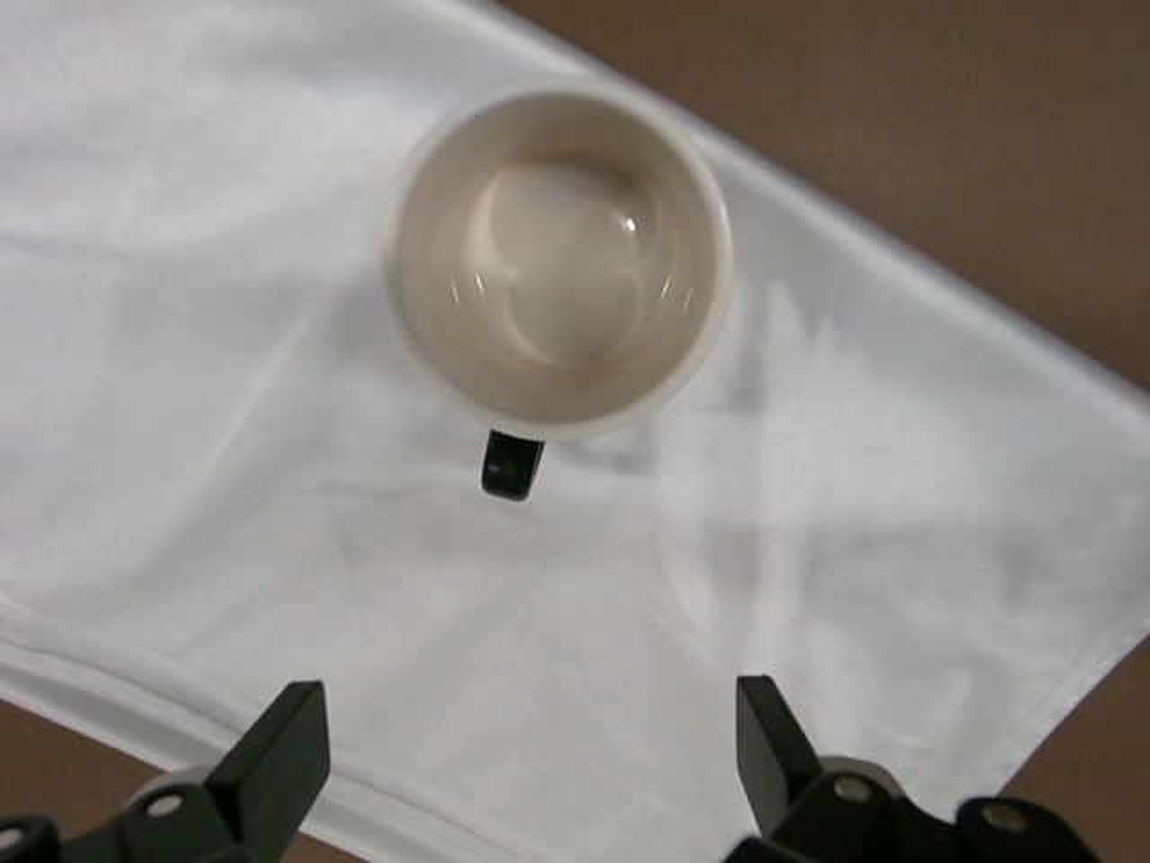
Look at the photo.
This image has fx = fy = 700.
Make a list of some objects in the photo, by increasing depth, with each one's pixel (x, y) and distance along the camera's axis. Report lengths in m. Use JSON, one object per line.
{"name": "white mug", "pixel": [557, 254], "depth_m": 0.269}
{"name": "white cloth", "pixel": [883, 493], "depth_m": 0.287}

